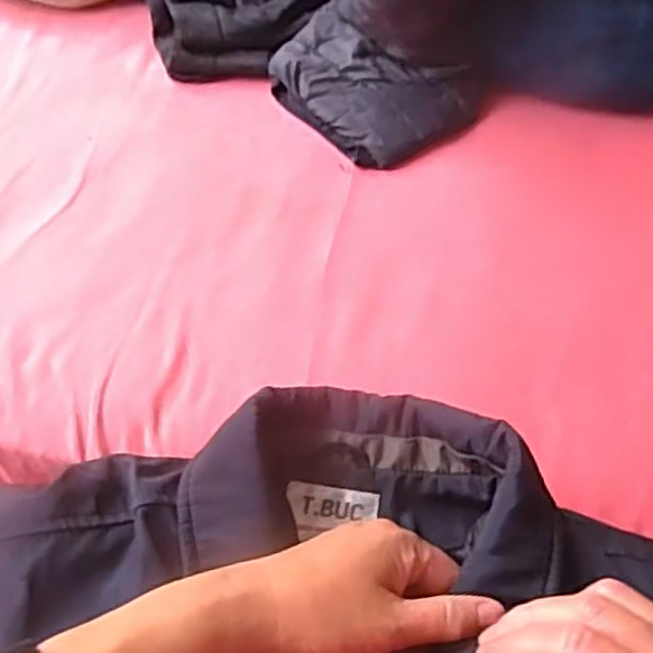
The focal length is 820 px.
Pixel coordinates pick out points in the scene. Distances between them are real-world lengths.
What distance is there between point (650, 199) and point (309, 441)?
387 mm

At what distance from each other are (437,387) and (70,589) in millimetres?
289

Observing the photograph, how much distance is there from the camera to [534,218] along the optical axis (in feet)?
2.158

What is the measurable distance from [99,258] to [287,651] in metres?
0.377

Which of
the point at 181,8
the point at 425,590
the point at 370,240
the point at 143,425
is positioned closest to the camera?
the point at 425,590

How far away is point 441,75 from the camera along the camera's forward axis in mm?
707

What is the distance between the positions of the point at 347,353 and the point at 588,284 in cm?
19.6

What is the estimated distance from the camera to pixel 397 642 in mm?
334

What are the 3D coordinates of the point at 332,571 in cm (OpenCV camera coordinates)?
(0.3, 10.4, 33.7)

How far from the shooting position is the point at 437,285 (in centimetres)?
62.3

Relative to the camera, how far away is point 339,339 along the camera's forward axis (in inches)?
23.20

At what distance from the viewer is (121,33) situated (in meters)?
0.746

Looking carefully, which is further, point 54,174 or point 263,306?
point 54,174

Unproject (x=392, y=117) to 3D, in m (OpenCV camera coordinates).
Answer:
(0.052, -0.163, 0.681)

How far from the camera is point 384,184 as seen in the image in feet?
2.182

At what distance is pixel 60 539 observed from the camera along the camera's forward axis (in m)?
0.386

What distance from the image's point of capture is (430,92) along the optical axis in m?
0.697

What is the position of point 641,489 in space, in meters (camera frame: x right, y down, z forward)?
(0.211, 0.110, 0.540)

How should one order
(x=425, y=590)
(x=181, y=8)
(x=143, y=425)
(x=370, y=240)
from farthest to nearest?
(x=181, y=8)
(x=370, y=240)
(x=143, y=425)
(x=425, y=590)

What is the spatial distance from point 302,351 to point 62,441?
0.177m

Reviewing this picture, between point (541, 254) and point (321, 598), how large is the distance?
39.1 cm

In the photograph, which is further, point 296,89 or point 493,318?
point 296,89
